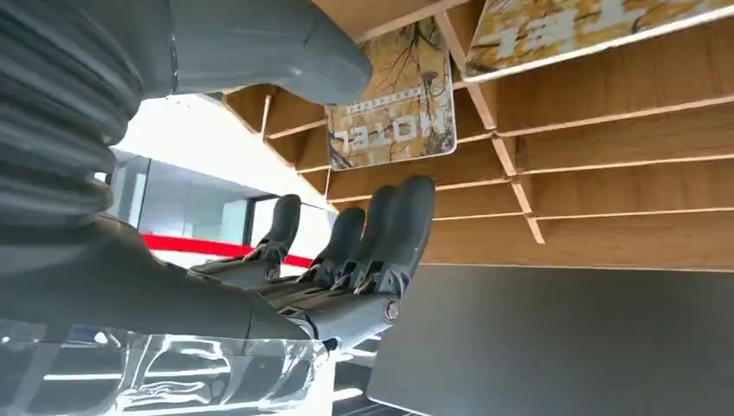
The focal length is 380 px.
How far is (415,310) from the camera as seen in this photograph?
11.30 inches

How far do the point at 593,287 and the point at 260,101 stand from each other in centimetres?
22.2

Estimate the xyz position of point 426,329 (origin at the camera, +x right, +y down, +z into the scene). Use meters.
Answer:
(0.043, 0.088, 0.277)

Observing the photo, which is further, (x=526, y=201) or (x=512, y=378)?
(x=512, y=378)

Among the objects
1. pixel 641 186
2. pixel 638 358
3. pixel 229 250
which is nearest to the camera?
pixel 641 186

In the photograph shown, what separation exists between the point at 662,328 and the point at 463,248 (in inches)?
4.62

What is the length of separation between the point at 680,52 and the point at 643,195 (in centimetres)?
5.7

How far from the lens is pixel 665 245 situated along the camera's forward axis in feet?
0.536

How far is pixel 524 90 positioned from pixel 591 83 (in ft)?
0.067

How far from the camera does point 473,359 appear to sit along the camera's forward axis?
0.252m

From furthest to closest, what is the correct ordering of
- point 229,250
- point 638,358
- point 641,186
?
point 229,250, point 638,358, point 641,186

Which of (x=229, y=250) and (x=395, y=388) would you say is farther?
(x=229, y=250)

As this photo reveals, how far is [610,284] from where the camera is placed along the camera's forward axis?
0.743 ft

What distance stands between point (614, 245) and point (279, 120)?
166 mm

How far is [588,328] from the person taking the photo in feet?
0.736

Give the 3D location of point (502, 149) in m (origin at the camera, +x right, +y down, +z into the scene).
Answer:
(0.050, -0.023, 0.139)

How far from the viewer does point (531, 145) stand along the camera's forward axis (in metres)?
0.147

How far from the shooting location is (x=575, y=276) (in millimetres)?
239

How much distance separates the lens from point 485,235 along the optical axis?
0.210 m

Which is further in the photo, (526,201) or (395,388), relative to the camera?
(395,388)

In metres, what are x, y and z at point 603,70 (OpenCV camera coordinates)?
(0.076, -0.045, 0.119)

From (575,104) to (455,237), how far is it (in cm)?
11.1

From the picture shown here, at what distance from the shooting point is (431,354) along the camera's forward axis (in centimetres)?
26.8
